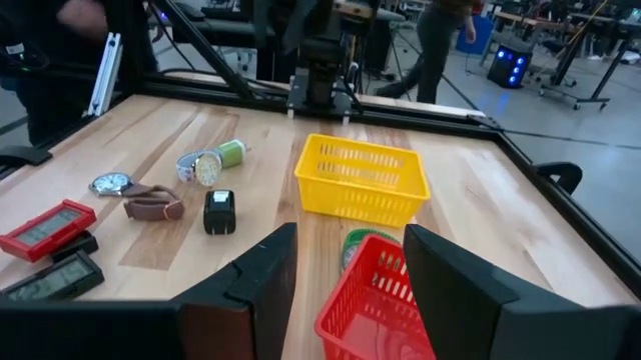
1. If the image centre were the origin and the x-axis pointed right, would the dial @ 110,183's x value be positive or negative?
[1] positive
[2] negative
[2]
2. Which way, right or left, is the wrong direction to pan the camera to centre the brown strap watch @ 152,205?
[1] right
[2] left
[1]
